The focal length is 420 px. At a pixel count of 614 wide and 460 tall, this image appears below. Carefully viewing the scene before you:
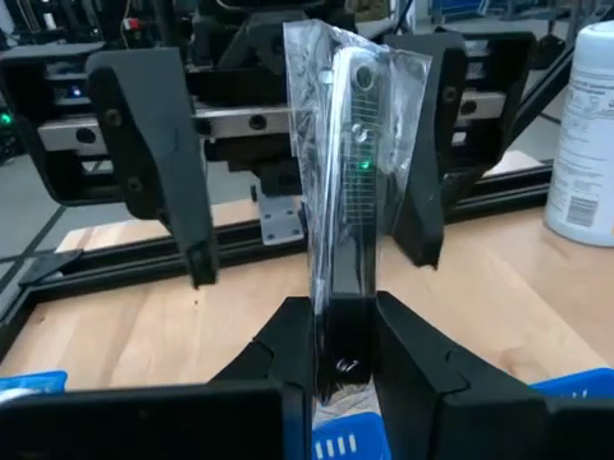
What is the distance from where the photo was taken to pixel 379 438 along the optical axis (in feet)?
0.792

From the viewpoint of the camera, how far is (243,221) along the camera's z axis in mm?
559

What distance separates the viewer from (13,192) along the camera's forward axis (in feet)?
10.633

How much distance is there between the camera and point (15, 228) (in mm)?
2673

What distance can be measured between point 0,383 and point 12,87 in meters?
0.264

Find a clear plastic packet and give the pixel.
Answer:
(340, 153)

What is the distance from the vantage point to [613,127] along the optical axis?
38.9 centimetres

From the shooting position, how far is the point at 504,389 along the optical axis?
5.9 cm

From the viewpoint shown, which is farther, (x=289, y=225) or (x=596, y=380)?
(x=289, y=225)

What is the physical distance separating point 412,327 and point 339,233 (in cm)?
2.5

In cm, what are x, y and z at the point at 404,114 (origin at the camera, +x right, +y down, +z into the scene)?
(2.3, -2.7, 9.8)

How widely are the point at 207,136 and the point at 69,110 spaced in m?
0.052

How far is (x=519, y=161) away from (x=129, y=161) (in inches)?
25.58

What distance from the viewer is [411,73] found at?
0.318 ft

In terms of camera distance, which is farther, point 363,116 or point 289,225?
point 289,225

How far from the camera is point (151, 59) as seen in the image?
12.5 cm

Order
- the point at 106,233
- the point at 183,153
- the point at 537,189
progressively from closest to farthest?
the point at 183,153
the point at 537,189
the point at 106,233

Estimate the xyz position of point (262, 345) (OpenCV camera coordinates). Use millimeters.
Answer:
(-8, 21, 74)
